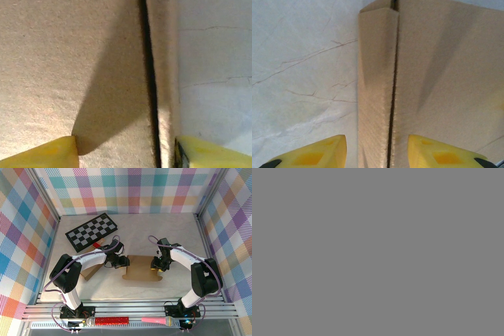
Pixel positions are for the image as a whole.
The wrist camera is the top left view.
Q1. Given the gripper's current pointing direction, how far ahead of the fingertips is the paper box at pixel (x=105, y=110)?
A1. Still 5 mm.

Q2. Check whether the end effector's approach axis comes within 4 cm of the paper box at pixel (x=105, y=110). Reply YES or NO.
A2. YES

